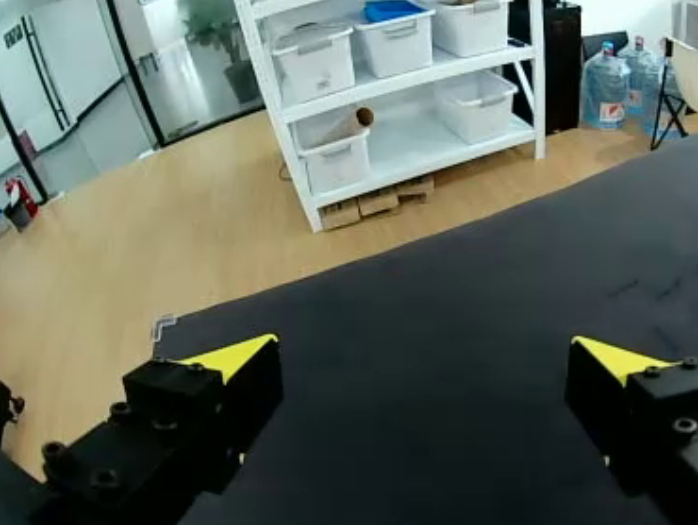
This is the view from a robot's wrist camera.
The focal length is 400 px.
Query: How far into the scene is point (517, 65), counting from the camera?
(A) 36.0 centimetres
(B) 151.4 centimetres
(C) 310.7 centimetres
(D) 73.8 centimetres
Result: (B) 151.4 centimetres
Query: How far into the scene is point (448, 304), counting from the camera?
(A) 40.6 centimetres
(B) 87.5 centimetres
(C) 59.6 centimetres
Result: (A) 40.6 centimetres
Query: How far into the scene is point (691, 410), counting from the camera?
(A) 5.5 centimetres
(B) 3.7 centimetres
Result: (A) 5.5 centimetres
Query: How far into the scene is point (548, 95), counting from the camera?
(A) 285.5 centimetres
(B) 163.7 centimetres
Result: (B) 163.7 centimetres
